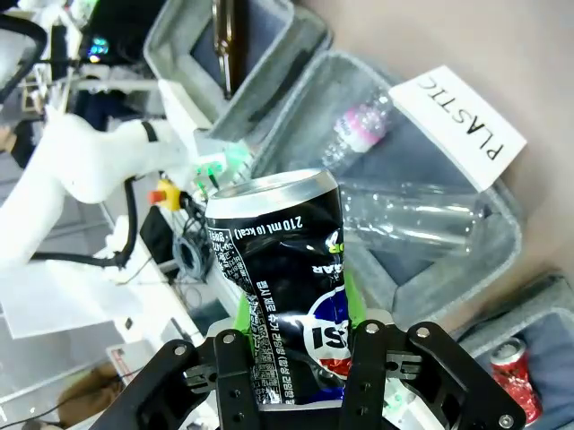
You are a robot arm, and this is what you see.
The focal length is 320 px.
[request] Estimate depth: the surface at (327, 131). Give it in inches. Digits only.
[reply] 15.4
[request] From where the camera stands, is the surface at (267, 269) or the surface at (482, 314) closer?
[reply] surface at (267, 269)
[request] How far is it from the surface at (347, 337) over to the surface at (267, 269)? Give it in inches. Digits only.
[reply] 1.5
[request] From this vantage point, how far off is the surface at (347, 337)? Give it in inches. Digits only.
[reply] 4.4
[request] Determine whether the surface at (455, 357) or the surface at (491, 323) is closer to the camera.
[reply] surface at (455, 357)
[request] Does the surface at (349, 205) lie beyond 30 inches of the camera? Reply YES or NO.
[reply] NO
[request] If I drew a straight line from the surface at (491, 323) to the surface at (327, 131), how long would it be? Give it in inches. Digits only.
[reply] 11.9
